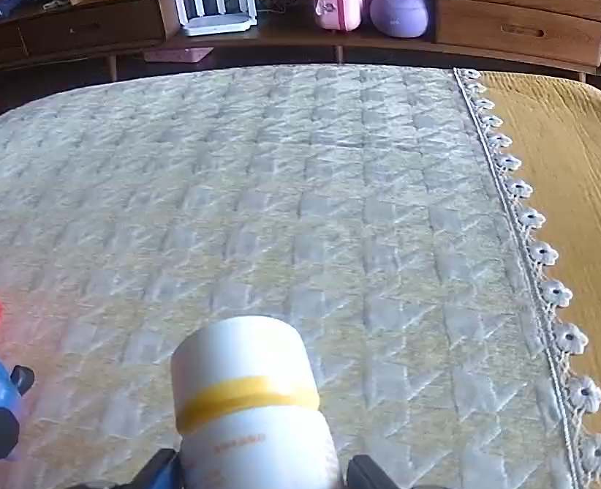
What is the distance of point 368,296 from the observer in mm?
299

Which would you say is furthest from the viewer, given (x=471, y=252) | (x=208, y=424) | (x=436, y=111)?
(x=436, y=111)

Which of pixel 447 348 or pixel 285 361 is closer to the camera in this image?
pixel 285 361

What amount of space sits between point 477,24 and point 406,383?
1421 millimetres

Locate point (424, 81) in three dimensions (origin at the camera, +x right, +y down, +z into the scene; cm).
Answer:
(12.2, -16.3, 51.4)

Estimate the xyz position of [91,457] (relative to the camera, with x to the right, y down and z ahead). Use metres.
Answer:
(-0.100, 0.099, 0.231)

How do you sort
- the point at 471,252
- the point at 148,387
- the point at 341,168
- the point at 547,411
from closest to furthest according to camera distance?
the point at 547,411, the point at 148,387, the point at 471,252, the point at 341,168

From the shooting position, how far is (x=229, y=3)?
170.7 cm

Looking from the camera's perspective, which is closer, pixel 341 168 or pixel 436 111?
pixel 341 168

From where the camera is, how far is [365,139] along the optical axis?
0.428 meters

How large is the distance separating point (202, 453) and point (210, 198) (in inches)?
10.99

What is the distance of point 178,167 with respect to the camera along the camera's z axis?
0.420 meters

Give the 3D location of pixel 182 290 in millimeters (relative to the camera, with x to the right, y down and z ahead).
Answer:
(-69, 26, 313)

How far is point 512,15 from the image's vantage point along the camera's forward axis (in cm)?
135.5

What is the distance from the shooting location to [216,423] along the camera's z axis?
0.123 meters

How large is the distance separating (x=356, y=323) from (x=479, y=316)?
6.8 centimetres

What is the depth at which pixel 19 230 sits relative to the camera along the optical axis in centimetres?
38.0

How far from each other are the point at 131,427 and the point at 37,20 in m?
1.866

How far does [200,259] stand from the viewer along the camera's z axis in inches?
13.13

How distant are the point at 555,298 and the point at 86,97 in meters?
0.470

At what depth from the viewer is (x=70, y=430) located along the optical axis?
243 millimetres

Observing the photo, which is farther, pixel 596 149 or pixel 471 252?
pixel 596 149
